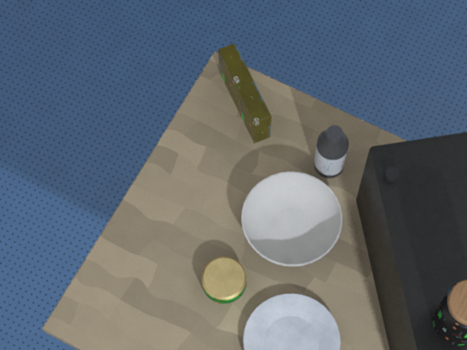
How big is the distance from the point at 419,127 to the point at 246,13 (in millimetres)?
619

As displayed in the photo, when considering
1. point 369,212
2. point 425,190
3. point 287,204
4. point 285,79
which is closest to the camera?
point 425,190

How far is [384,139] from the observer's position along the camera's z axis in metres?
2.05

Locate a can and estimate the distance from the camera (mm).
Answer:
[224,280], 1903 mm

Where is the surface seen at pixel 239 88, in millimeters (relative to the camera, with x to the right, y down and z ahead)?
(12, -170, 1992)

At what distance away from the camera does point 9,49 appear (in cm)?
299.7

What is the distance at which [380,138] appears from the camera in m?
2.05

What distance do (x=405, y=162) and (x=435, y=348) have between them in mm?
329

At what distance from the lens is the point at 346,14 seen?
9.941ft

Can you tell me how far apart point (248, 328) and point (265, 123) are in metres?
0.40

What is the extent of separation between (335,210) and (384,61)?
1112mm

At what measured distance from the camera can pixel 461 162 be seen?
5.787 ft

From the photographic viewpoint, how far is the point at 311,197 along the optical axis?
198.8 centimetres

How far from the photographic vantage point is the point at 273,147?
6.719 feet

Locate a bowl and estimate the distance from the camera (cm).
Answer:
(292, 219), 198.2 cm

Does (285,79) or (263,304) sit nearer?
(263,304)

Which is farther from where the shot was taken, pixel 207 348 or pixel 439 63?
pixel 439 63

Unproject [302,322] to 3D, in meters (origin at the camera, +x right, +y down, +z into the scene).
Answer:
(0.129, 0.276, 1.901)

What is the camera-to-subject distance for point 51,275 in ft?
8.93
